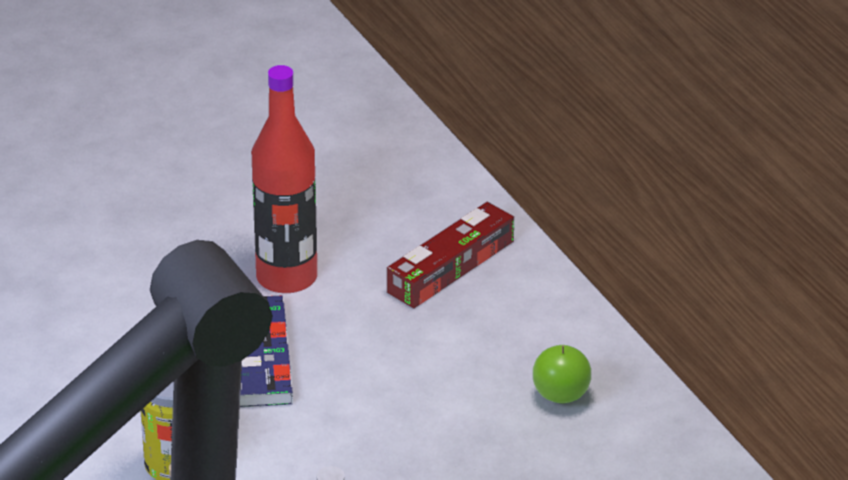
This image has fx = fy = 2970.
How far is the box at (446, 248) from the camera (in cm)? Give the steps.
Physical size: about 5.9 cm
Opposite edges: (437, 234), (464, 274)
Apparent size = sqrt((464 - 437)^2 + (274 - 234)^2) = 48 px
Depth = focal length * physical size / apparent size = 2970 * 5.9 / 48 = 365.1 cm
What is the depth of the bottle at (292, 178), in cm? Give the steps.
Physical size: about 7.5 cm
Opposite edges: (252, 180), (315, 177)
Apparent size = sqrt((315 - 252)^2 + (180 - 177)^2) = 63 px
Depth = focal length * physical size / apparent size = 2970 * 7.5 / 63 = 353.6 cm
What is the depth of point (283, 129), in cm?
349.3
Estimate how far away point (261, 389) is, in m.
3.450
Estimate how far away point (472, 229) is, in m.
3.653
